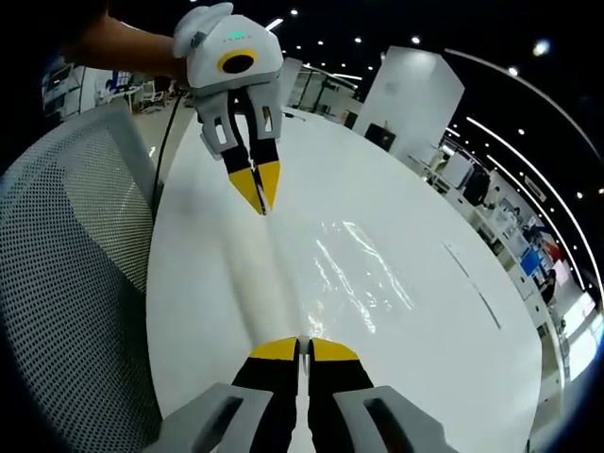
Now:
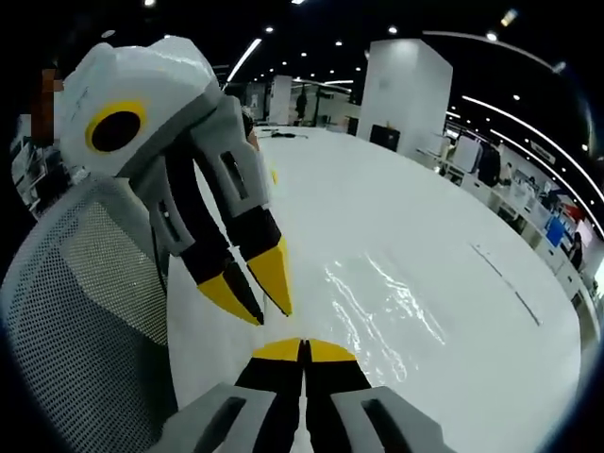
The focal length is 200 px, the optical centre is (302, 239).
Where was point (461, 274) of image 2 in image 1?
[430, 262]
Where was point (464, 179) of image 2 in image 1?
[449, 193]
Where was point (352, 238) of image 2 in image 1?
[335, 208]
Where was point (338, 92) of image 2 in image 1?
[344, 86]
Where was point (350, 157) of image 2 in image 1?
[343, 145]
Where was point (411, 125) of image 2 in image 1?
[409, 132]
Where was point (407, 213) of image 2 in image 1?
[387, 202]
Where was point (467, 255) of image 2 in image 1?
[438, 250]
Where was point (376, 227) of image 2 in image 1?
[357, 205]
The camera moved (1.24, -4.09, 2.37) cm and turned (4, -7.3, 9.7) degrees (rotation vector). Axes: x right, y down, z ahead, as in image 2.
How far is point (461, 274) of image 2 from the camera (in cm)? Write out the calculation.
In image 1: (430, 262)
Lens distortion: too large to triangulate
Depth ≈ 27.3 cm
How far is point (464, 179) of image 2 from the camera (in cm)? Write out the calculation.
In image 1: (449, 193)
Lens distortion: too large to triangulate
Depth ≈ 151.2 cm
